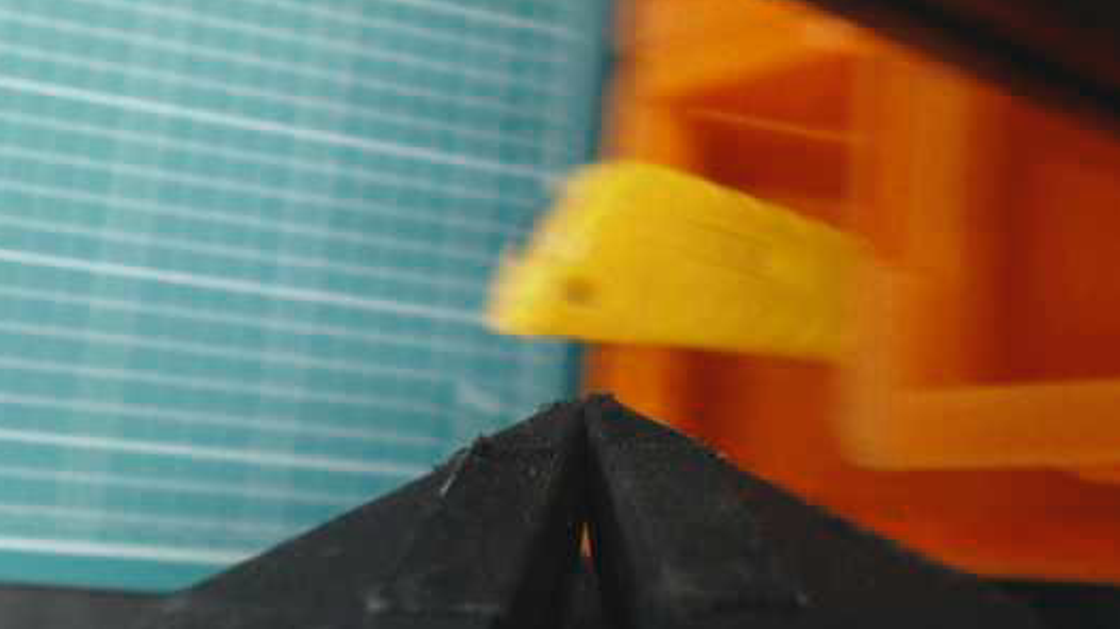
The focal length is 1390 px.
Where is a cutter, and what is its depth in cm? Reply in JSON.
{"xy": [677, 263], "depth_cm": 25.6}
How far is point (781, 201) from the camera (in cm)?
31.0
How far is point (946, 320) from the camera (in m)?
0.18
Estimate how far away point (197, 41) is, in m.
0.41
